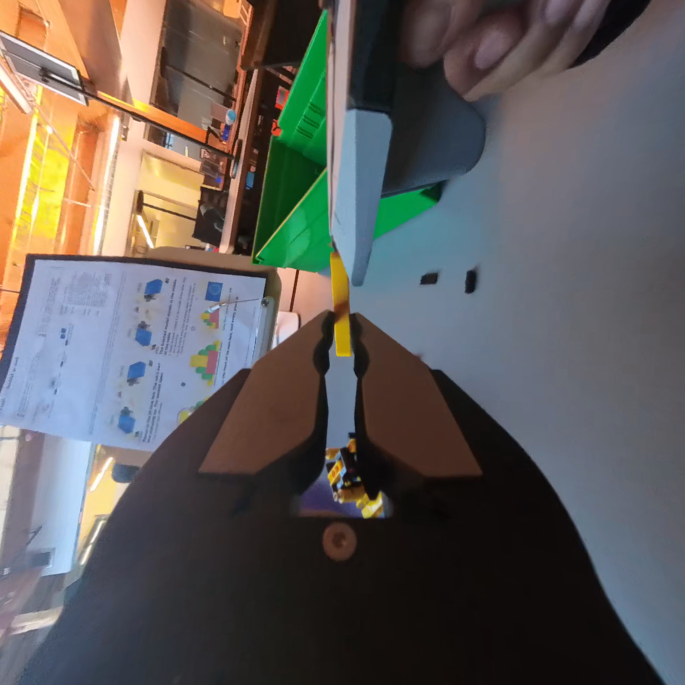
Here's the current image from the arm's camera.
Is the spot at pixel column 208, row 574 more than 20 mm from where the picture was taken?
yes
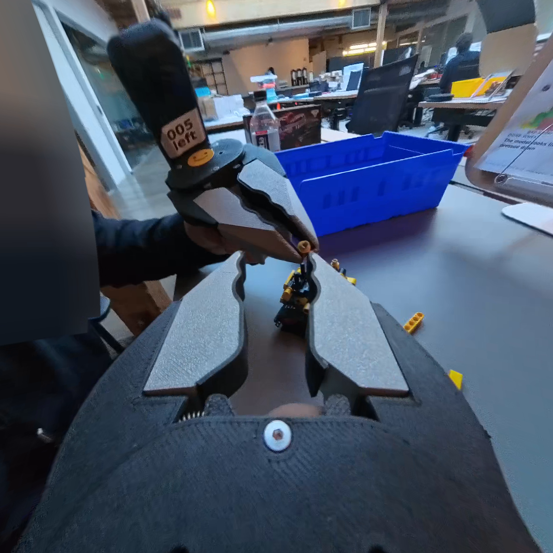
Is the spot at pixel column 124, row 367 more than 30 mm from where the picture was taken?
yes
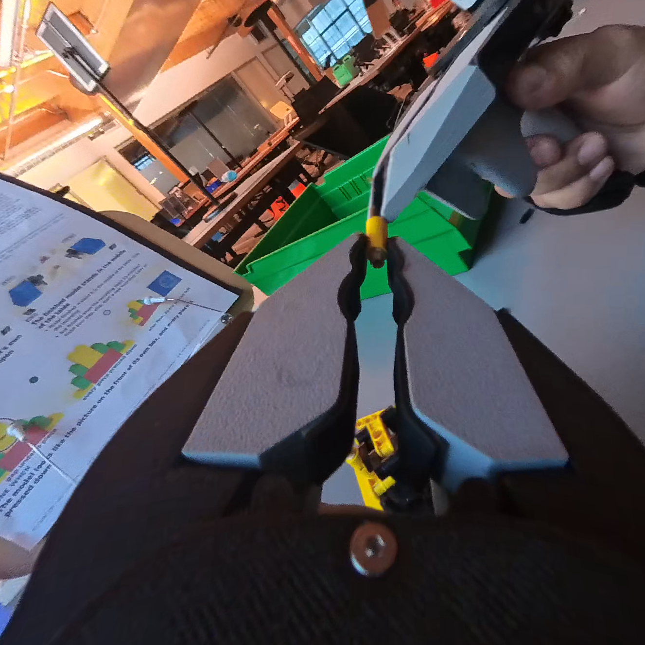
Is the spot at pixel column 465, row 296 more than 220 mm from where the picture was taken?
no
